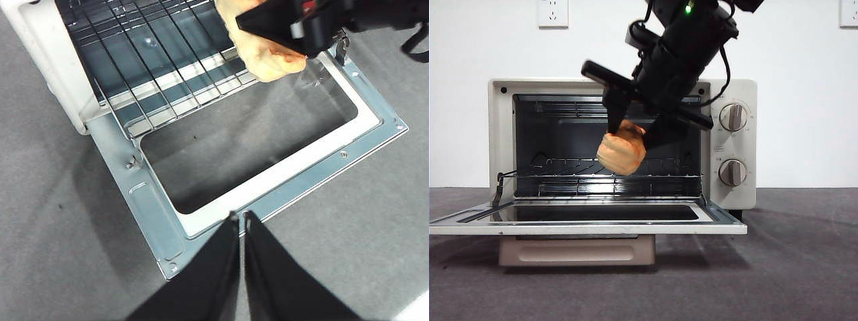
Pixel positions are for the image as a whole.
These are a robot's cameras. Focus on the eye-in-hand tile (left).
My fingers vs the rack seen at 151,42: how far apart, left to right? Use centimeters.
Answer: 10 left
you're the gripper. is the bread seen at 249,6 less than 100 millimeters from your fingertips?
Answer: no
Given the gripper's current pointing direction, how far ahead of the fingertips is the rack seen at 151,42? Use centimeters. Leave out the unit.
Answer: 30
